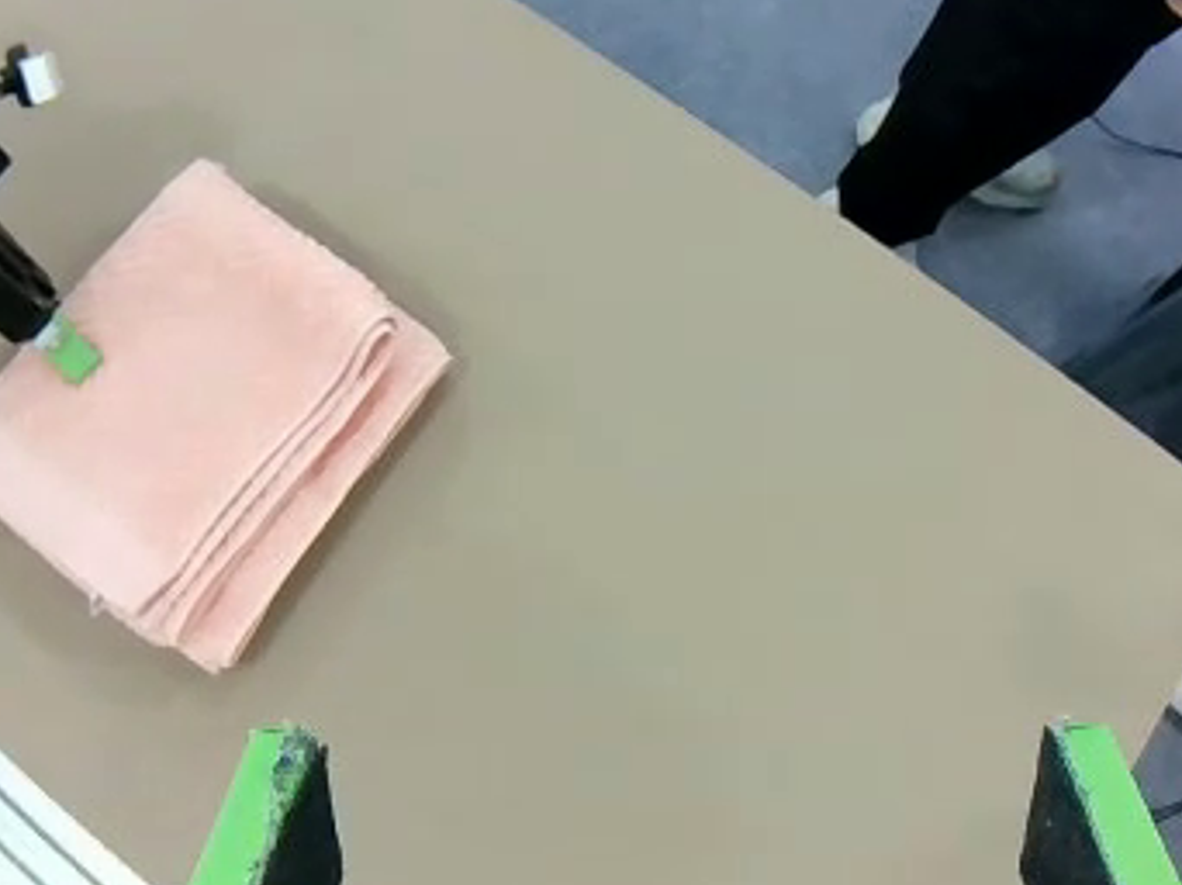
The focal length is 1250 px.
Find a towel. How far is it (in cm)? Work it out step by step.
Pixel: (212, 395)
Edge pixels: (71, 580), (320, 244)
Size in the image = sqrt((320 - 71)**2 + (580 - 244)**2) = 418 px
Actual size ~ 24.0 cm
Distance from the camera = focal length * actual size / size in the image = 1250 * 24.0 / 418 = 71.8 cm
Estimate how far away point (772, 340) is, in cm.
78.8
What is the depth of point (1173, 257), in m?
1.875
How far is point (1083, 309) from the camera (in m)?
1.828
